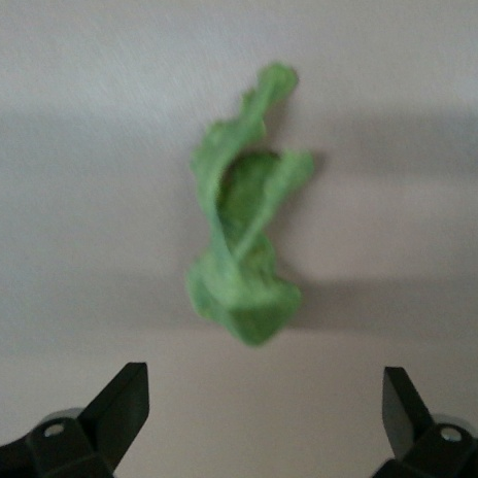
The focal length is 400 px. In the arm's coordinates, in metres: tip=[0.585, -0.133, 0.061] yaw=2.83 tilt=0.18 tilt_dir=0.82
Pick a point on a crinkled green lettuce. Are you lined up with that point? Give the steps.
Crinkled green lettuce: at (234, 286)
Where the gripper would land: (277, 338)
Error right in the picture ≈ -0.017 m
Error up in the picture ≈ 0.033 m
Picture right, in the arm's axes = (cos(yaw), sin(yaw)) = (cos(2.83), sin(2.83)) = (-0.952, 0.307)
Picture up, in the arm's axes = (-sin(yaw), cos(yaw)) = (-0.307, -0.952)
Move = error right * picture right + error up * picture up = -0.017 * (-0.952, 0.307) + 0.033 * (-0.307, -0.952) = (0.006, -0.037) m
New position = tip + move = (0.585, -0.133) + (0.006, -0.037) = (0.591, -0.170) m
Length of the move = sqrt(0.006^2 + (-0.037)^2) = 0.037 m
Lined up (within 0.02 m)? 0.037 >= 0.02, so no
